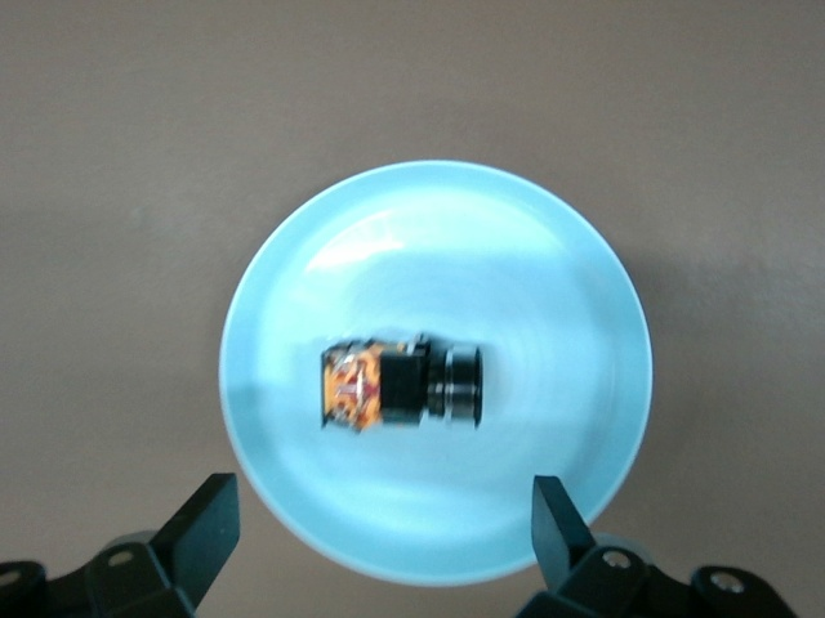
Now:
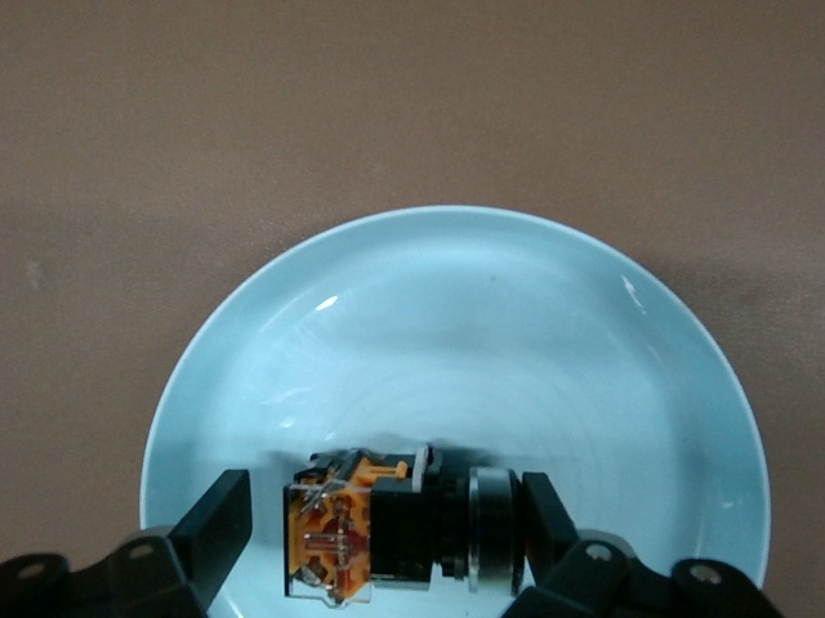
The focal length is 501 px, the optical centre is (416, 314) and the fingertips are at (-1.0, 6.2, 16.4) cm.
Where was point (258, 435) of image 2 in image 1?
[302, 321]
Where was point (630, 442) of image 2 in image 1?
[563, 330]
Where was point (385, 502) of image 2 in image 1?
[389, 363]
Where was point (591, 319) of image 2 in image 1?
[538, 245]
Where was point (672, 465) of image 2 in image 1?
[593, 344]
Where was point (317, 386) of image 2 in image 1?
[343, 290]
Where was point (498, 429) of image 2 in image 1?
[470, 323]
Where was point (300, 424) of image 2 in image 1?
[332, 315]
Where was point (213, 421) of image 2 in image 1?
[270, 312]
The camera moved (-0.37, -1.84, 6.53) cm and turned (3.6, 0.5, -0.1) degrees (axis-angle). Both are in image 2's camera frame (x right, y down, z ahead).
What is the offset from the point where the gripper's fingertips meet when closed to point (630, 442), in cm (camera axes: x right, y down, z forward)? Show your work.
In image 1: (563, 330)
Lens distortion: small
With the camera's turn undone = (563, 330) rotated by (-3.6, -0.5, 0.1) degrees = (559, 362)
Parallax in y = 362 - 442 = -80 px
Pixels from centre = 362 - 314 = 48 px
Depth = (focal length × move down - pixels from centre × move ahead) / parallax = (501 × (-1.84) - 48 × 6.53) / (-80) = (-921.84 - 313.44) / (-80) = -1235.28 / (-80) = 15.4 cm
Right of the camera = (x - centre x) × depth / focal length = (630 - 416) × 15.4 / 501 = 6.6 cm
Down from the camera = (y - centre y) × depth / focal length = (442 - 314) × 15.4 / 501 = 3.9 cm
From the fingertips = (right, down, depth) - fingertips = (6.6, 3.9, 15.4) - (-1.0, 6.2, 16.4) = (7.6, -2.3, -1.0) cm
Between the fingers? no
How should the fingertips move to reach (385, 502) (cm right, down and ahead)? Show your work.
In image 1: (389, 363)
Lens distortion: small
With the camera's turn undone = (389, 363) rotated by (-3.6, -0.5, 0.1) degrees = (384, 395)
Parallax in y = 395 - 502 = -107 px
Pixels from centre = 395 - 314 = 81 px
Depth = (focal length × move down - pixels from centre × move ahead) / parallax = (501 × (-1.84) - 81 × 6.53) / (-107) = (-921.84 - 528.93) / (-107) = -1450.77 / (-107) = 13.6 cm
Right of the camera = (x - centre x) × depth / focal length = (385 - 416) × 13.6 / 501 = -0.8 cm
Down from the camera = (y - centre y) × depth / focal length = (502 - 314) × 13.6 / 501 = 5.1 cm
From the fingertips = (right, down, depth) - fingertips = (-0.8, 5.1, 13.6) - (-1.0, 6.2, 16.4) = (0.2, -1.1, -2.8) cm
Between the fingers? maybe
